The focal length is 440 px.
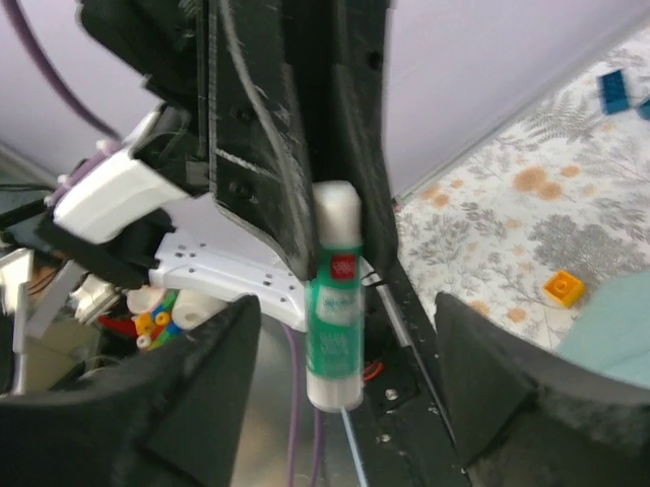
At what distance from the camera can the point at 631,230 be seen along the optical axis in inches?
19.25

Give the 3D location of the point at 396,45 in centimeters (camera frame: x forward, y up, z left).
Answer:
(67.8, 30.8, -11.2)

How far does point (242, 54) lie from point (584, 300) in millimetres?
482

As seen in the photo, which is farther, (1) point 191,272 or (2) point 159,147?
(1) point 191,272

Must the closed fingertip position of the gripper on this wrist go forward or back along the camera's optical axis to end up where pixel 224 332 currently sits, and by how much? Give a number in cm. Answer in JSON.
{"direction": "back", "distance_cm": 3.9}

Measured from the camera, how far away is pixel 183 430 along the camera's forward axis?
84 mm

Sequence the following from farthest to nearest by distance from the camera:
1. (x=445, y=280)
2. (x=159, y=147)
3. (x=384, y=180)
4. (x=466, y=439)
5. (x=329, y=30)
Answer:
(x=445, y=280) → (x=159, y=147) → (x=329, y=30) → (x=384, y=180) → (x=466, y=439)

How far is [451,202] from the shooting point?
2.278ft

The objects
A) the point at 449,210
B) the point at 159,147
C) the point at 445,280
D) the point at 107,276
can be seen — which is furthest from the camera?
the point at 449,210

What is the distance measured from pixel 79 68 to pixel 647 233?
2.459ft

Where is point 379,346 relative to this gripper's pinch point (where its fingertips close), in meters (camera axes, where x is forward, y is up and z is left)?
(0.463, -0.125, -0.070)

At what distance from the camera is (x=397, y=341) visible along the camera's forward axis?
614 mm

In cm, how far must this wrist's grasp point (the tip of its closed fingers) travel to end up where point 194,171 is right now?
9.7

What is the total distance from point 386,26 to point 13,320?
1.865 feet

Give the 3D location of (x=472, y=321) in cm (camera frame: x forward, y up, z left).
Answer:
(11.1, -2.0, -3.8)

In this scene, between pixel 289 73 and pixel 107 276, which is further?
pixel 107 276

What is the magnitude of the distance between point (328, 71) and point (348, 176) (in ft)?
0.18

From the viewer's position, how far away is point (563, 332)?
1.569 ft

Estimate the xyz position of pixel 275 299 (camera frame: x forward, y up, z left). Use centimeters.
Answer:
(51.8, -6.6, 5.7)

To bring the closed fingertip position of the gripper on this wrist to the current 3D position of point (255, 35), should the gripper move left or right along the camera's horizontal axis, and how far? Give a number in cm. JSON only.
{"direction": "left", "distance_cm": 3.1}

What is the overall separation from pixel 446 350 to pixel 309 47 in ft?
0.41

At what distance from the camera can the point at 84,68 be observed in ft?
2.02

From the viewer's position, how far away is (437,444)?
501 millimetres

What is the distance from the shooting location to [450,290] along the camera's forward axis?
0.61 m

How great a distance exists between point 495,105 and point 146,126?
646 millimetres

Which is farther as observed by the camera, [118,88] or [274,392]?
[274,392]

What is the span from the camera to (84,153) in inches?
27.22
